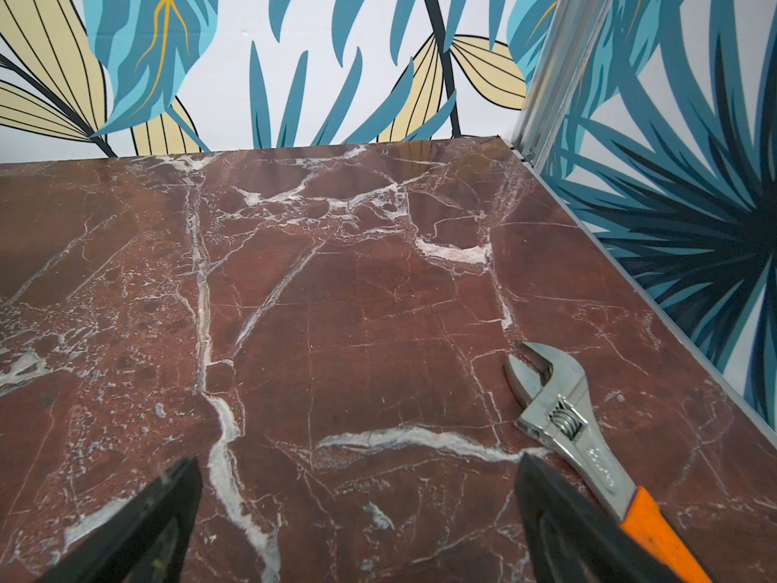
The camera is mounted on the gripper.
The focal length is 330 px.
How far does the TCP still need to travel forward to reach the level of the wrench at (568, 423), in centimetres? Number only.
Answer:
6.7
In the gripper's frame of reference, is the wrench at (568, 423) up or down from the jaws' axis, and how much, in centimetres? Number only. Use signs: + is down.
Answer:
5.3
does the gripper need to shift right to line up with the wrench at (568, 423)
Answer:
Yes
